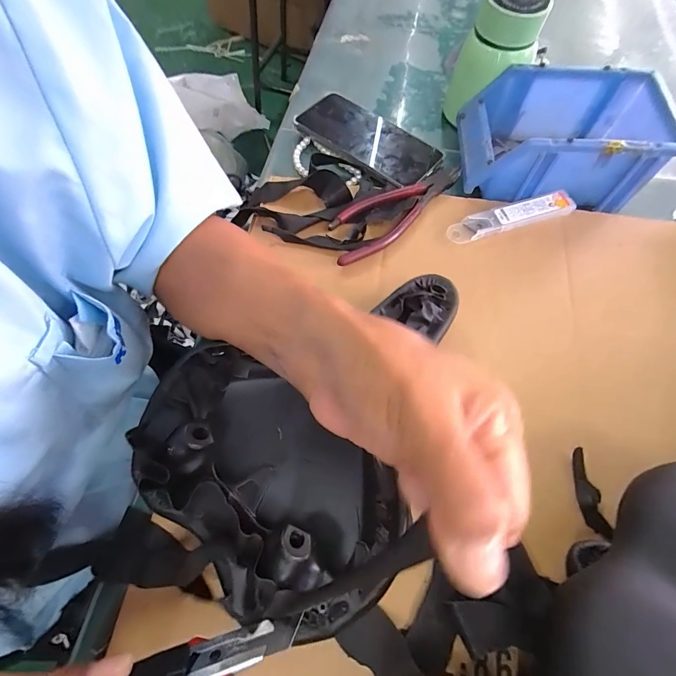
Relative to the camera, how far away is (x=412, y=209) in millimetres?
340

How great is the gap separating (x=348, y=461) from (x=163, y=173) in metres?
0.21

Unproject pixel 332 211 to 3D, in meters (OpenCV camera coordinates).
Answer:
(-0.005, -0.121, 0.343)

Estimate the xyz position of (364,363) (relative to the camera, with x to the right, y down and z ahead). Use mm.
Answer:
(10, 9, 134)

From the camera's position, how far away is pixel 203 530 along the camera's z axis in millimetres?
209

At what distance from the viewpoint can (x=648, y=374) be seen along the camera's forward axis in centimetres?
32.4

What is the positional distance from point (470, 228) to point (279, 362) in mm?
254

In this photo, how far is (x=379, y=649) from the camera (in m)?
0.21

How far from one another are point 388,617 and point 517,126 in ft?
1.58

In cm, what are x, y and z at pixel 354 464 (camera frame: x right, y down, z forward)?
(1.1, 8.1, 23.0)

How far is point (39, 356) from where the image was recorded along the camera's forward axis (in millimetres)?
188

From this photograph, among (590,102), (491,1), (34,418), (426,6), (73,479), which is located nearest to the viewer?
(34,418)

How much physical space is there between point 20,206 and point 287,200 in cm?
22.9

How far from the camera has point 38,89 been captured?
0.486 feet

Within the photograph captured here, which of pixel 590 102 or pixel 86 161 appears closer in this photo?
pixel 86 161

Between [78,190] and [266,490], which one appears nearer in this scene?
[78,190]

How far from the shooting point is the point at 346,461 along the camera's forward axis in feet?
0.76

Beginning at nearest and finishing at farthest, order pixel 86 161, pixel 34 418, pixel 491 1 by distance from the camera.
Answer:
pixel 86 161 → pixel 34 418 → pixel 491 1

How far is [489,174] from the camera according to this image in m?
0.35

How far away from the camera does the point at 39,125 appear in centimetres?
15.1

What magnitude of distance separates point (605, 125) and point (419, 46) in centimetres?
30.3

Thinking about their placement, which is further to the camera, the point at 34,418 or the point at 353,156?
the point at 353,156

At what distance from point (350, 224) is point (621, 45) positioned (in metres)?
0.59
